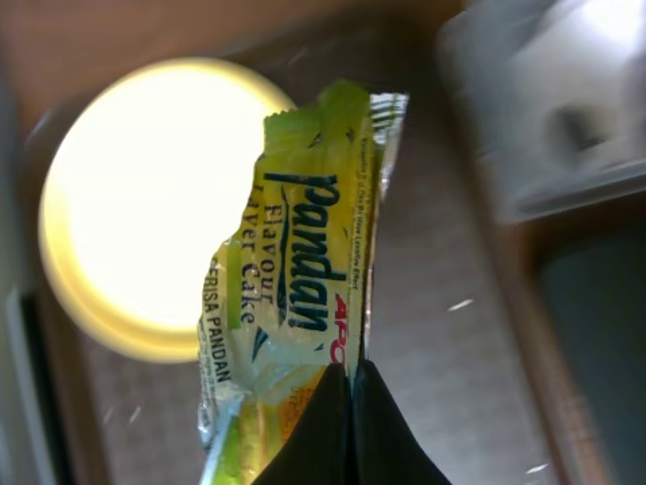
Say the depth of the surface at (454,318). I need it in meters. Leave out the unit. 0.27
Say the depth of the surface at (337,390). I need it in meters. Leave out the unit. 0.08
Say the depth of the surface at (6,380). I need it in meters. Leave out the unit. 0.26
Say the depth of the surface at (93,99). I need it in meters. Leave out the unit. 0.32
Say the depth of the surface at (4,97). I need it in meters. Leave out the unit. 0.33
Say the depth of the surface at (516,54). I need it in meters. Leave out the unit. 0.27
